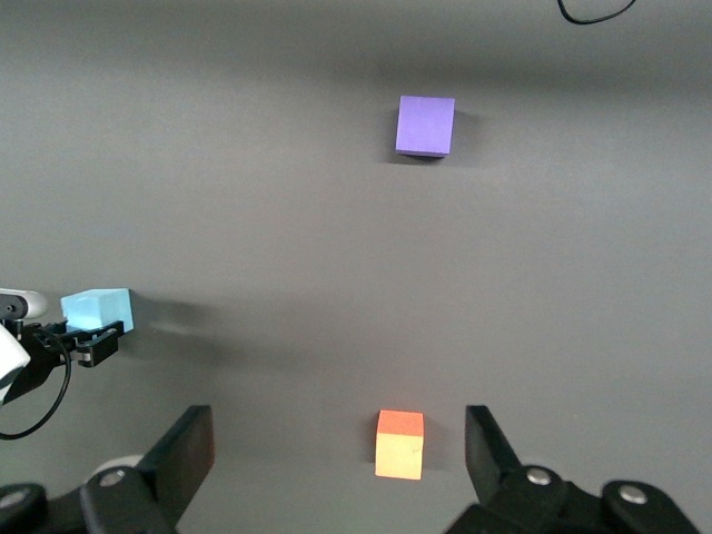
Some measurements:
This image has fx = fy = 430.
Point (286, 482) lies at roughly 65.3 centimeters from the camera.
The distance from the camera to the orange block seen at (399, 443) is 55.6 centimeters.
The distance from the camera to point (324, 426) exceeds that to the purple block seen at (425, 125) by 14.3 centimeters.
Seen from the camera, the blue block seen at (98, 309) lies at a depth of 56.8 centimeters.
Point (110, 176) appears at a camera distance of 60.2 centimeters.
